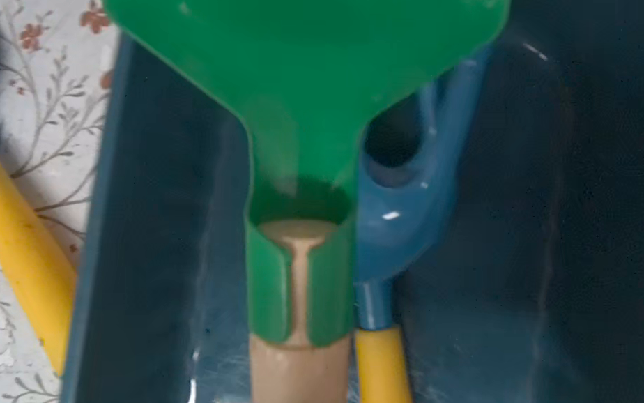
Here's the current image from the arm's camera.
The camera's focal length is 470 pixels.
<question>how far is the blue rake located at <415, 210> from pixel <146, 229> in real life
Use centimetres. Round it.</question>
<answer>9 cm.</answer>
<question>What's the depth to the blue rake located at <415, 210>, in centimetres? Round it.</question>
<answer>16 cm.</answer>
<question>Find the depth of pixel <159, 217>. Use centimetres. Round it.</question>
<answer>17 cm.</answer>
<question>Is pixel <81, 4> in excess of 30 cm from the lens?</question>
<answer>Nope.</answer>
